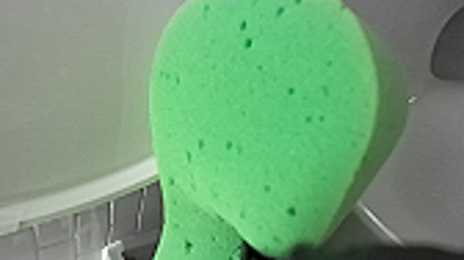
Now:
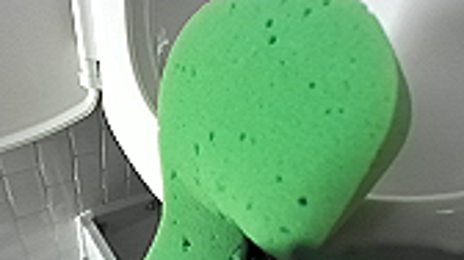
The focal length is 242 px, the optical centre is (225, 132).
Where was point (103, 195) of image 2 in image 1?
[136, 226]
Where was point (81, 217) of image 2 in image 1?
[109, 249]
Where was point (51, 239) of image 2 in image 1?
out of view
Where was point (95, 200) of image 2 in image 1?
[127, 232]
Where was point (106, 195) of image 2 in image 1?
[139, 225]
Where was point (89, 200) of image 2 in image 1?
[121, 229]
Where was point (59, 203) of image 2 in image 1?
[88, 231]
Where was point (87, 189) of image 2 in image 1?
[120, 217]
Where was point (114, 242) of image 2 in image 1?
out of view
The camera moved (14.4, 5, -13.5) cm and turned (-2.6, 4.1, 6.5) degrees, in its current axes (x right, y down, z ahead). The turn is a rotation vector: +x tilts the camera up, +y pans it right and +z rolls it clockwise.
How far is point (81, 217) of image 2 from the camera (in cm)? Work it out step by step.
In image 1: (109, 249)
Lens distortion: small
Corrected for the turn = (109, 249) rotated by (2.6, -4.1, -6.5) degrees = (104, 253)
Parallax in y = 253 - 217 = 36 px
Pixels from centre = 253 - 132 = 121 px
Depth = (focal length * move down - pixels from centre * move ahead) / parallax = (242 * 5 - 121 * (-13.5)) / 36 = (1210 - (-1633.5)) / 36 = 2843.5 / 36 = 79.0 cm
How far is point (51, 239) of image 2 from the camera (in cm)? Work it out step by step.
In image 1: out of view, so can't triangulate
Depth ≈ 76.7 cm
